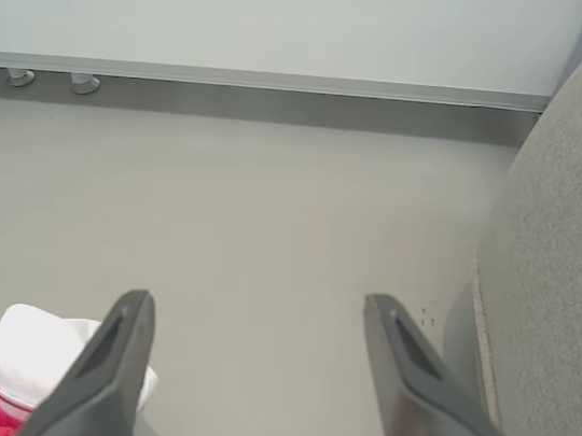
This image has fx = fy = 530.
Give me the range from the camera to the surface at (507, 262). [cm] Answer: 32 centimeters
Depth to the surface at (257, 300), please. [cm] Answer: 50 centimeters
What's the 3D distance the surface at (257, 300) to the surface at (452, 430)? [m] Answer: 0.43 meters
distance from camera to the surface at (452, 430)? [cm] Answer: 7 centimeters
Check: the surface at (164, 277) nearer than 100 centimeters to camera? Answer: yes
